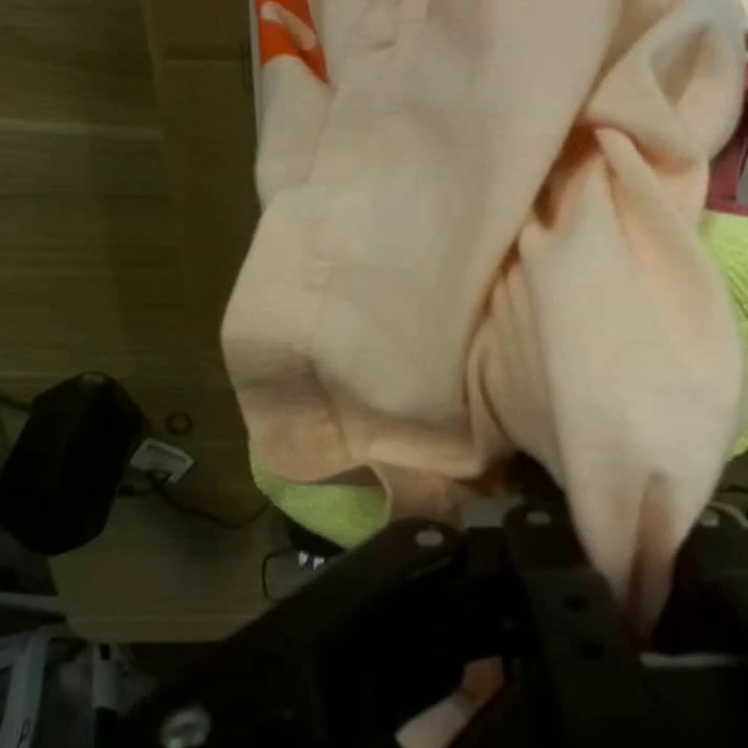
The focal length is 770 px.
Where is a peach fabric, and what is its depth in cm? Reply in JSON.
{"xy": [415, 241], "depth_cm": 13.1}
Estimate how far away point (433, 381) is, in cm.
13.4
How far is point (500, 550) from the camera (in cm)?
12.5
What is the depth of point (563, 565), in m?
0.111
